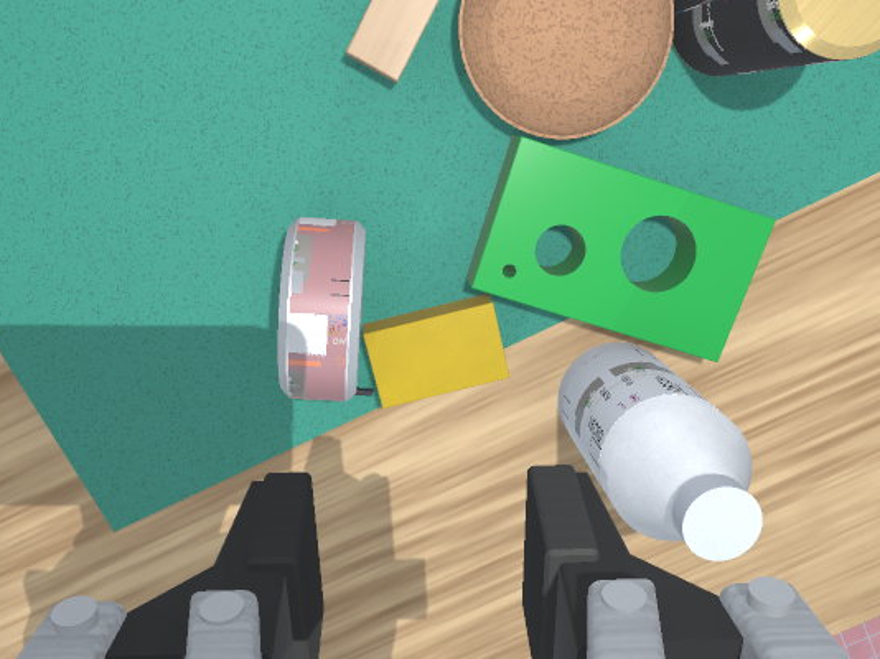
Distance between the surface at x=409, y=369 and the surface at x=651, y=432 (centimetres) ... 13.6
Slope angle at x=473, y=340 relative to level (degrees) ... 0
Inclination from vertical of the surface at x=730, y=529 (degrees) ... 90
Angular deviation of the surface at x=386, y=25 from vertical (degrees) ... 90
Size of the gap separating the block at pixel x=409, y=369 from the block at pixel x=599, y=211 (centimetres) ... 0.4
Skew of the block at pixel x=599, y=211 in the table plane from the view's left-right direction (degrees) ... 18
